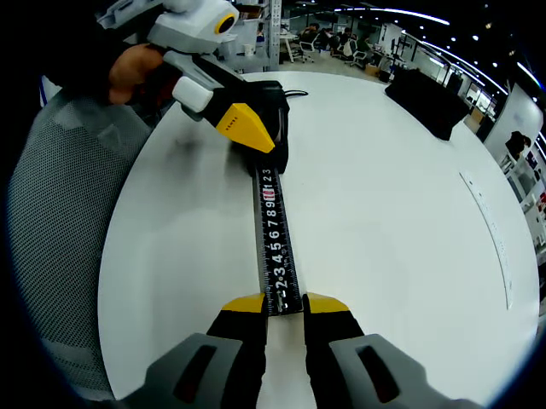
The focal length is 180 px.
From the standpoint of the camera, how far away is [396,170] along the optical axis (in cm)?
20.3

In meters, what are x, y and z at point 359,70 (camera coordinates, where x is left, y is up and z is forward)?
(-2.028, 3.541, 3.250)

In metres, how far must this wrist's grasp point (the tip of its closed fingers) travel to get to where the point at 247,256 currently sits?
0.042

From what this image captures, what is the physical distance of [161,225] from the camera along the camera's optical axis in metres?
0.156

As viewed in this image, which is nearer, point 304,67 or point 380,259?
point 380,259

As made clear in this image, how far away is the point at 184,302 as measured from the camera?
0.119 meters

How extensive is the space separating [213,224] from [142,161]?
0.179 meters

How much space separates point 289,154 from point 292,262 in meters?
0.131

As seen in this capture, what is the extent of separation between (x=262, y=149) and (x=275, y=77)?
0.381 m

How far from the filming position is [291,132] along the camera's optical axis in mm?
235

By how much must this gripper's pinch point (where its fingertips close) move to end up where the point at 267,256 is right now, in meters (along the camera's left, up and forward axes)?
(0.013, 0.027, 0.004)

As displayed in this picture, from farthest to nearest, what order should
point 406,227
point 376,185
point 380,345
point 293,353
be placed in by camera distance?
point 376,185 → point 406,227 → point 293,353 → point 380,345

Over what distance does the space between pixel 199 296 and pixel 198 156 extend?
6.58 inches

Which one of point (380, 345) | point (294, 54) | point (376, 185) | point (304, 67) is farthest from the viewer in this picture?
point (294, 54)

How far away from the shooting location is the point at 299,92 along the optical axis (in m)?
0.309

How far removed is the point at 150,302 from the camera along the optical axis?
11.4 centimetres

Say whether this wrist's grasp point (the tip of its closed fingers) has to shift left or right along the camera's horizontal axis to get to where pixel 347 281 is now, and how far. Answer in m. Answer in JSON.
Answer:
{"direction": "right", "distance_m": 0.051}

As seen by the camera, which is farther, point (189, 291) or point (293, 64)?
point (293, 64)

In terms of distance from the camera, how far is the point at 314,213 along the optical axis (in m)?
0.166

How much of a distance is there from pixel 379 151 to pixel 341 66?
483.7cm

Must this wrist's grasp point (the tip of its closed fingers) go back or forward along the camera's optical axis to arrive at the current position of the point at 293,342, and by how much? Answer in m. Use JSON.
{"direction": "back", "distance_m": 0.019}

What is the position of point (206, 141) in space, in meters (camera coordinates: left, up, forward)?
(0.103, 0.096, 0.226)

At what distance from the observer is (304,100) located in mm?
300

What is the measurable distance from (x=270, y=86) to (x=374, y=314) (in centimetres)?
21.8

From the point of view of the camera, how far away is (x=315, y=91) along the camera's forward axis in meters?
0.330

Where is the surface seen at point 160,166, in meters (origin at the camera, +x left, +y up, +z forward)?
(0.161, 0.058, 0.202)

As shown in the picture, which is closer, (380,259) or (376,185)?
(380,259)
